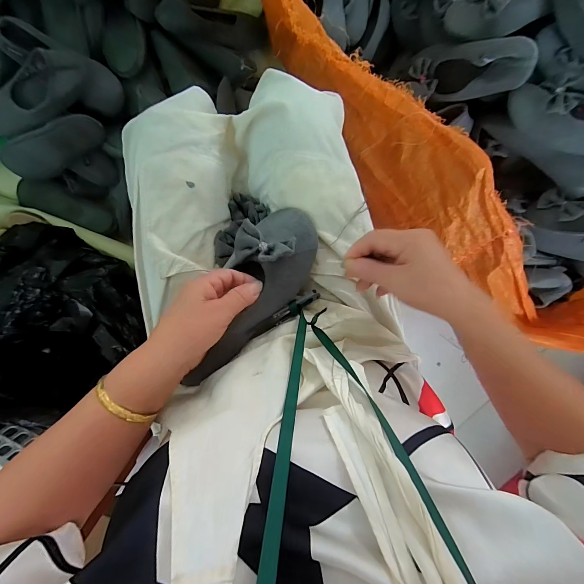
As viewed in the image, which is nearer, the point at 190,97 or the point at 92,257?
the point at 190,97

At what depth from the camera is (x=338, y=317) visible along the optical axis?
0.389 metres

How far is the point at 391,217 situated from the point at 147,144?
465mm

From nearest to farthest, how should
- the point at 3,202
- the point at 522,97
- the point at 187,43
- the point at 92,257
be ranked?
the point at 522,97 → the point at 92,257 → the point at 187,43 → the point at 3,202

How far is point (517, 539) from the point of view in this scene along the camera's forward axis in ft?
0.552

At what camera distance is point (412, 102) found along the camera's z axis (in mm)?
496

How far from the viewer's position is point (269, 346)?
308mm

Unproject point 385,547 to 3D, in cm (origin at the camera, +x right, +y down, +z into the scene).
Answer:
(4.8, 13.0, 15.7)

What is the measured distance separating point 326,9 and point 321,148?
39.8 cm

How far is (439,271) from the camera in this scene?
277 millimetres

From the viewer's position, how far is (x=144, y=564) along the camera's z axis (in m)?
0.159

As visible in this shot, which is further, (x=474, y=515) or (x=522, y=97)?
(x=522, y=97)

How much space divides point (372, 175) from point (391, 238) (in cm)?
37.4

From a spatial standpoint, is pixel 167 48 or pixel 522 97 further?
pixel 167 48

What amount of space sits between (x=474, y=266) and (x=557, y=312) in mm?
270

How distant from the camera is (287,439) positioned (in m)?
0.212

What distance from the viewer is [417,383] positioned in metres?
0.366

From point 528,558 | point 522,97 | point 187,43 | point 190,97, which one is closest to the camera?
point 528,558

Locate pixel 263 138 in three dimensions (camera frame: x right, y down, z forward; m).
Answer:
(-0.035, -0.191, 0.382)

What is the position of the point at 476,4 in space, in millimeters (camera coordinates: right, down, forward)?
(311, -484, 518)

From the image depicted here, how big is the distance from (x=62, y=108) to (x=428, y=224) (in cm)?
77.6

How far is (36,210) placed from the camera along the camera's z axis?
0.702 metres

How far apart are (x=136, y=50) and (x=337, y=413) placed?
840mm
